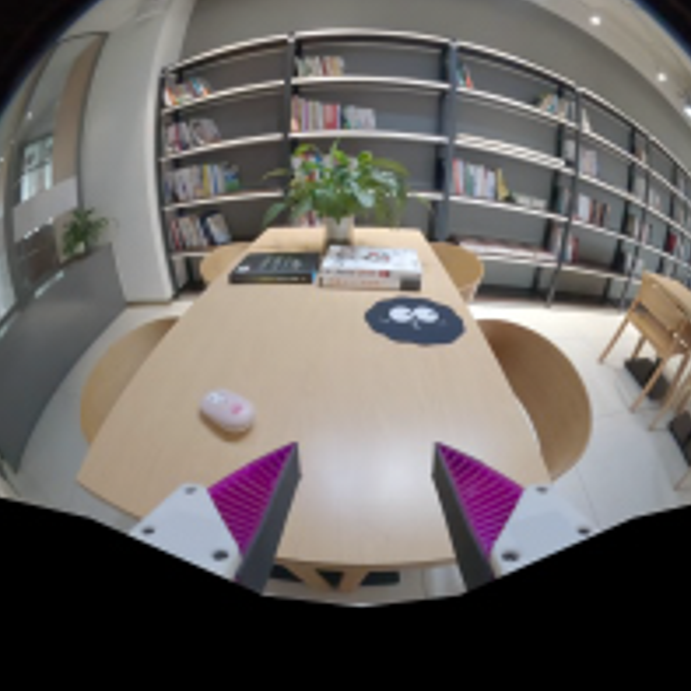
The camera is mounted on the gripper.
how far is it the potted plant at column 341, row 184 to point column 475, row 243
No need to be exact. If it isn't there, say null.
about 173 cm

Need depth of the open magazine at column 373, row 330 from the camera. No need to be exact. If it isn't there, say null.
null

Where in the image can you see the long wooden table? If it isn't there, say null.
column 320, row 412

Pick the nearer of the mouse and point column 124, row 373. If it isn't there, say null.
the mouse

